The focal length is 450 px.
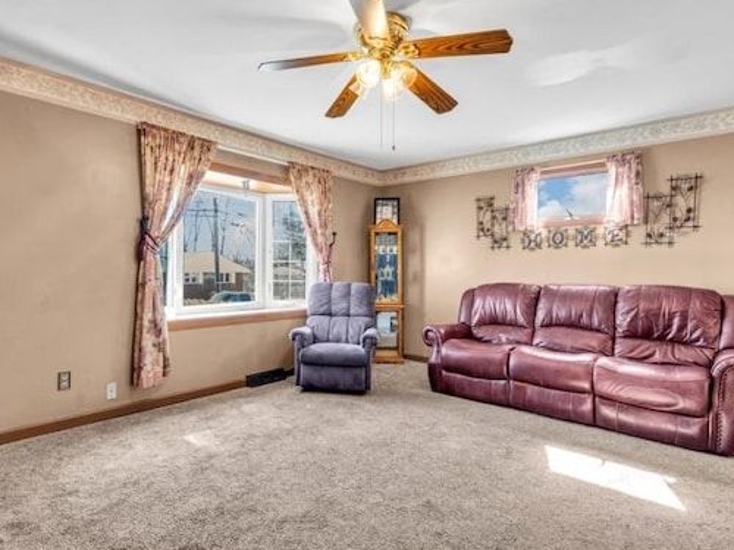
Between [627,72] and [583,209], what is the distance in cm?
184

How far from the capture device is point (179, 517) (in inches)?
84.3

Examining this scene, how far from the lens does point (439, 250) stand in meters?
5.96

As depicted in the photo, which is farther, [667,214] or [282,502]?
[667,214]

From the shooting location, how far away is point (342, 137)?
476cm

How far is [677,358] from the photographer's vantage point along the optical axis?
381cm

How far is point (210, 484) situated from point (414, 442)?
1430mm

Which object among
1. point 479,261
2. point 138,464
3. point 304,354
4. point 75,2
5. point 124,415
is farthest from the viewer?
point 479,261

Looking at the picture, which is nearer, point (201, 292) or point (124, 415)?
point (124, 415)

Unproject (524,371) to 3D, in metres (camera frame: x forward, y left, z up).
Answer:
(4.04, -1.36, -0.84)

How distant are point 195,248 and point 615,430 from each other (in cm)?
398

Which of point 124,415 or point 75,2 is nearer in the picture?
point 75,2

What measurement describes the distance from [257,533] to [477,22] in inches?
115

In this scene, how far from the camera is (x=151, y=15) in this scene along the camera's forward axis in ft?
7.80

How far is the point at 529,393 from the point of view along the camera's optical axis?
4.03 metres

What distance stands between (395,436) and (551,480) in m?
1.05

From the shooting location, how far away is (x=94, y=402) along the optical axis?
3.38 metres

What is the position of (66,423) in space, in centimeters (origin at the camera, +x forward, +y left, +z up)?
(320, 227, -112)

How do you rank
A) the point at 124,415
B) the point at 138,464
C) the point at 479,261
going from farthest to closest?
1. the point at 479,261
2. the point at 124,415
3. the point at 138,464

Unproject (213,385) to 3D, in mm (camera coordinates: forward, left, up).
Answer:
(4294, 1517, -1082)

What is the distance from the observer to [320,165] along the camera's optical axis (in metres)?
5.51

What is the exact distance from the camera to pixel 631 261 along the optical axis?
470 cm

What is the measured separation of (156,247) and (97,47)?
1583 mm
